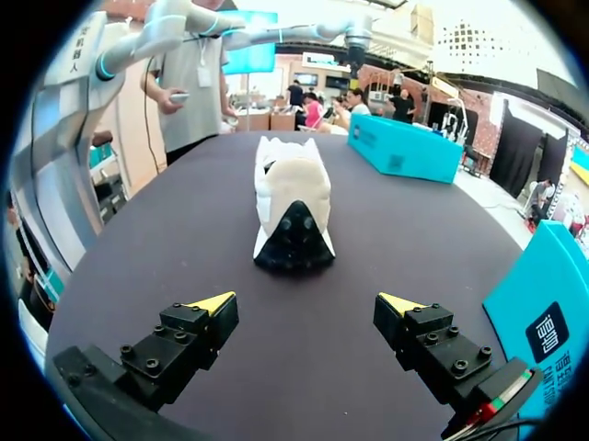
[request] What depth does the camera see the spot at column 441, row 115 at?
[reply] It's about 418.9 centimetres away.
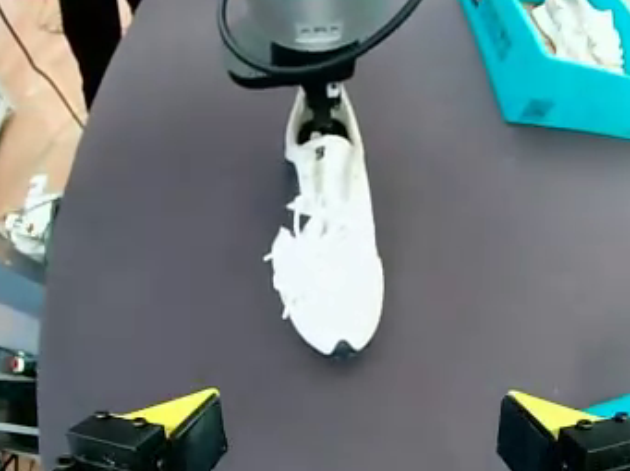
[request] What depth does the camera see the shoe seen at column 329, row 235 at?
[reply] It's about 36.0 centimetres away.
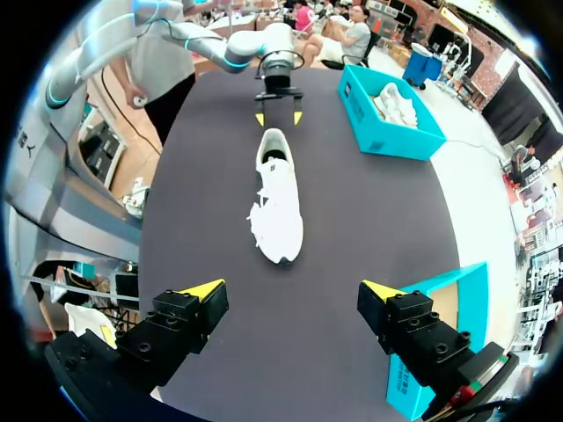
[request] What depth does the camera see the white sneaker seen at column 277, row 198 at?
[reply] It's about 35.9 centimetres away.
